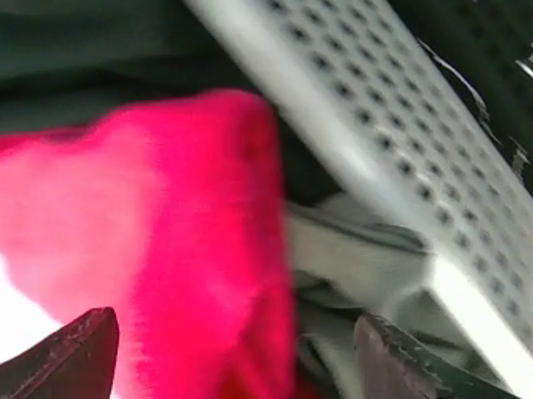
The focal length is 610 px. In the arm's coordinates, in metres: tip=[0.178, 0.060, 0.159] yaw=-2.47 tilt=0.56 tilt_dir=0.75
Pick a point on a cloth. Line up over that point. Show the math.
Cloth: pixel (145, 212)
Spot straight below the gripper: (243, 306)
Error right in the picture: about -0.036 m
Error up in the picture: about 0.007 m
Picture right, in the arm's axes = (cos(yaw), sin(yaw)) = (cos(-2.47), sin(-2.47)) = (-0.783, -0.622)
Picture up, in the arm's axes = (-sin(yaw), cos(yaw)) = (0.622, -0.783)
Move = error right * picture right + error up * picture up = -0.036 * (-0.783, -0.622) + 0.007 * (0.622, -0.783) = (0.033, 0.017) m
Goal = tip + move = (0.178, 0.060) + (0.033, 0.017) = (0.211, 0.077) m
Length of the move = sqrt(0.033^2 + 0.017^2) = 0.037 m
Lined up already (within 0.02 m)? 0.037 >= 0.02, so no
